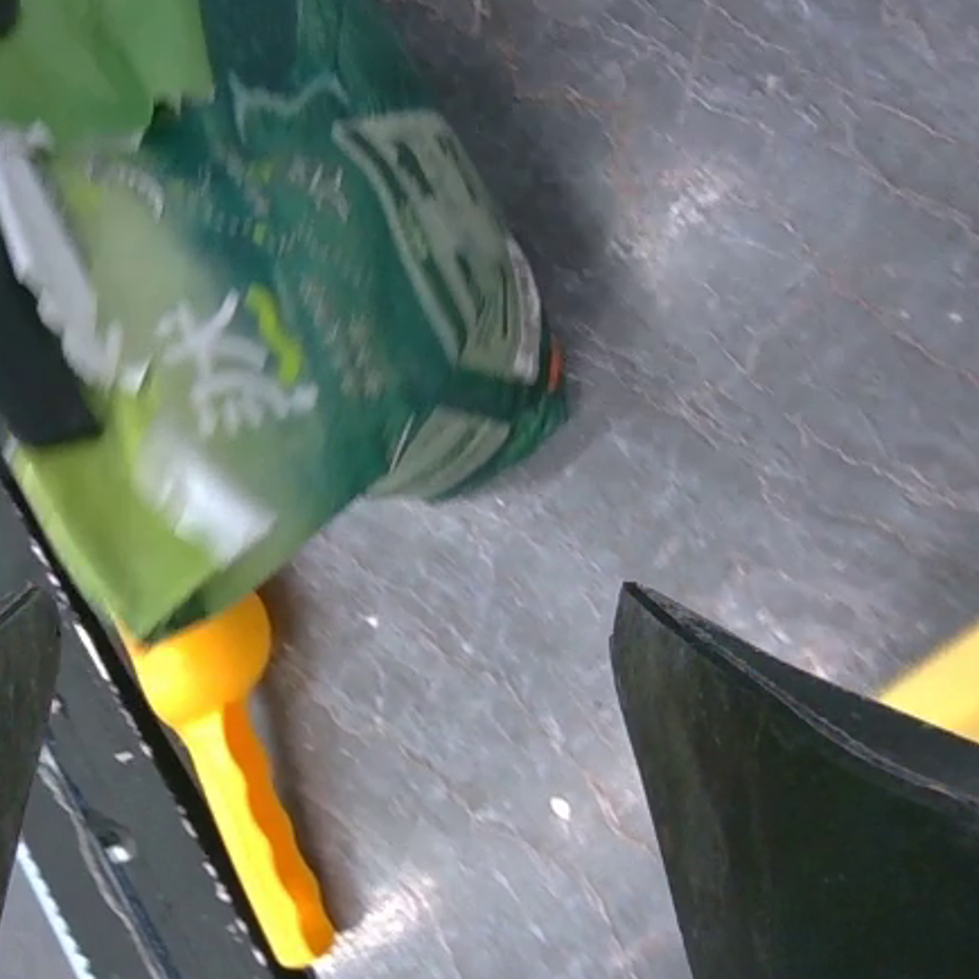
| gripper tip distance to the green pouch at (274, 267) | 10.6 cm |
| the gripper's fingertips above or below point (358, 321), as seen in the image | below |
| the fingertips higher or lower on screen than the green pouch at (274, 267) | lower |
